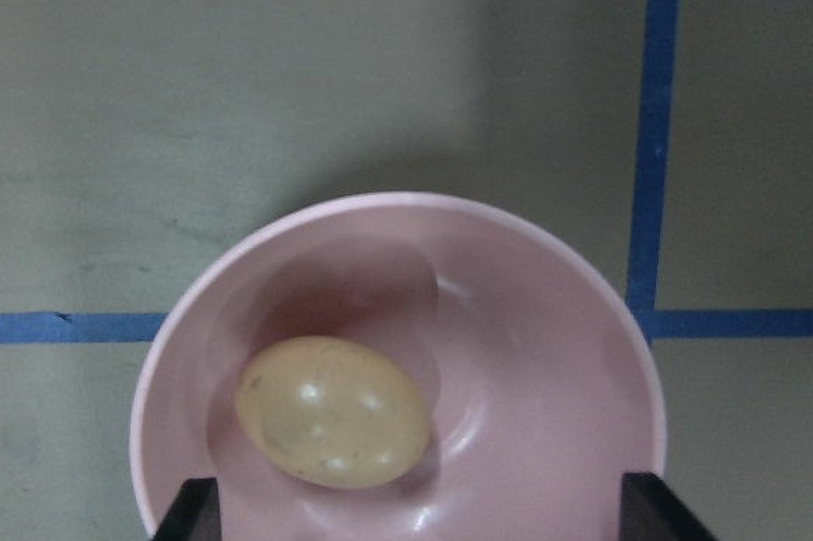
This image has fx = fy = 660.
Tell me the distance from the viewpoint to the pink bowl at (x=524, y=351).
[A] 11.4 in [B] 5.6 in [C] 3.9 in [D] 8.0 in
[D] 8.0 in
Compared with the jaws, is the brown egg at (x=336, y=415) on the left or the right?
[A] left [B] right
[A] left
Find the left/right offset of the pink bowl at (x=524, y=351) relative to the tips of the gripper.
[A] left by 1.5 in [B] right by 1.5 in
[B] right by 1.5 in
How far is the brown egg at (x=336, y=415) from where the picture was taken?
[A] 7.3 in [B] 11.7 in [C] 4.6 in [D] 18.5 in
[A] 7.3 in
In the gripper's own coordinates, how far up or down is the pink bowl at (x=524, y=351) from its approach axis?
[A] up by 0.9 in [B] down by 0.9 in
[A] up by 0.9 in
